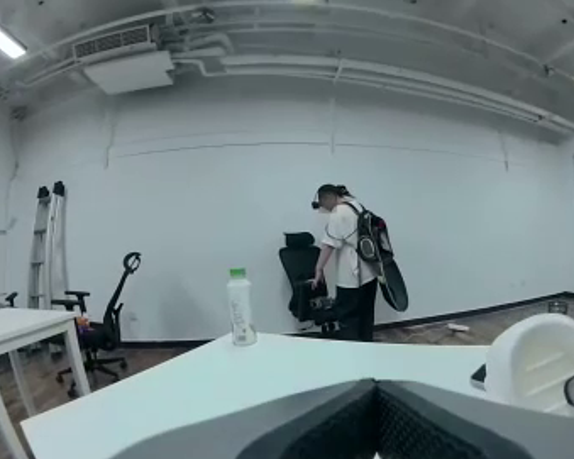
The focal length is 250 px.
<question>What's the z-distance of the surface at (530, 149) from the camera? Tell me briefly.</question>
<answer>It's 2.65 metres away.</answer>
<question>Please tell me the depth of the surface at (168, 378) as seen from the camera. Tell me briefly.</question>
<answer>Approximately 0.45 metres.</answer>
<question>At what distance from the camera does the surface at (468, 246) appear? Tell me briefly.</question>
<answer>It's roughly 2.60 metres from the lens.</answer>
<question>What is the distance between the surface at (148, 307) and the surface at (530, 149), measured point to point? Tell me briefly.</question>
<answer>Roughly 5.51 metres.</answer>
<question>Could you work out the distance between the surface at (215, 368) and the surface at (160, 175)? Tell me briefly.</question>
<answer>~2.79 metres</answer>
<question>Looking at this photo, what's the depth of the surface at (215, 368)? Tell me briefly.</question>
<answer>The surface at (215, 368) sits about 0.49 metres away.</answer>
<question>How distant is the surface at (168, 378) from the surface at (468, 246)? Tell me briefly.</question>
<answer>Just about 3.25 metres.</answer>
